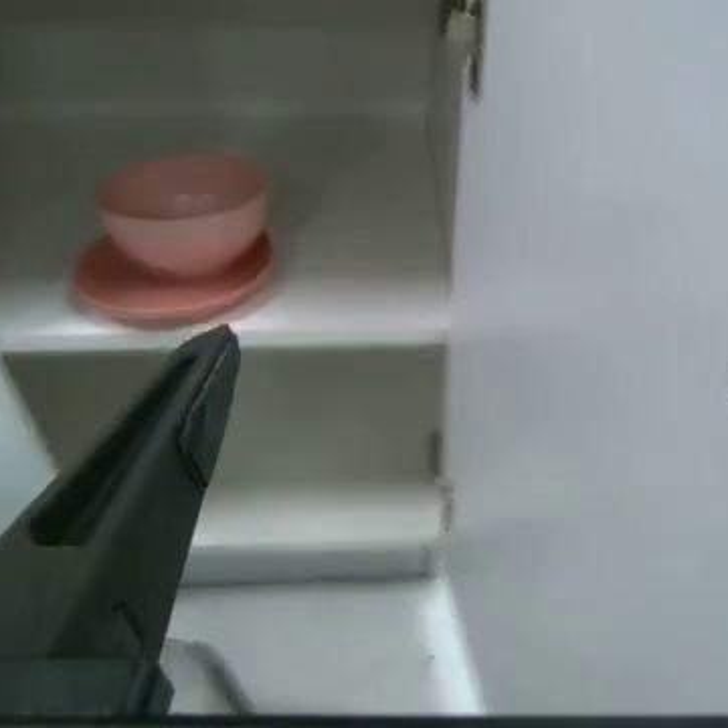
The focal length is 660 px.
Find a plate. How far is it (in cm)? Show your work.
Location: (168, 284)
Opposite edges: (75, 284), (265, 282)
Size in the image = √((265 − 75)² + (284 − 282)²) = 190 px
True size ≈ 15.6 cm
Depth = focal length × true size / size in the image = 660 × 15.6 / 190 = 54.2 cm
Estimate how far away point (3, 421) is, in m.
0.54
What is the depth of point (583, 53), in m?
0.26
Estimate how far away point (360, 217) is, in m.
0.64
